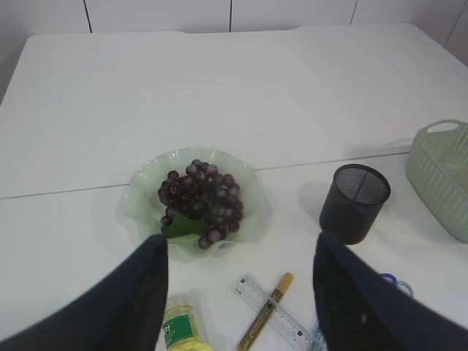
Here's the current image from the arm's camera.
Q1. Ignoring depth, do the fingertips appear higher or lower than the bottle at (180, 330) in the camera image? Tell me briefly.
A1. The fingertips are higher in the camera image.

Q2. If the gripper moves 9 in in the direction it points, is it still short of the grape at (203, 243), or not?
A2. Yes.

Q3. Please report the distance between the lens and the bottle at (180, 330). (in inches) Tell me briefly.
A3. I'd say 16.6 in.

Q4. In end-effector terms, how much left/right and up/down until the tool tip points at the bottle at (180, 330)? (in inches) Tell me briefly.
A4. I'd say 2.6 in to the left and 10.3 in down.

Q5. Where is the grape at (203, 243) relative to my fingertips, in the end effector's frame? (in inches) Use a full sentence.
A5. It's 2.0 in to the left, 9.1 in down and 14.0 in forward.

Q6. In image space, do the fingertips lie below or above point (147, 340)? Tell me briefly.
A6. The fingertips appear above point (147, 340) in the 2D image.

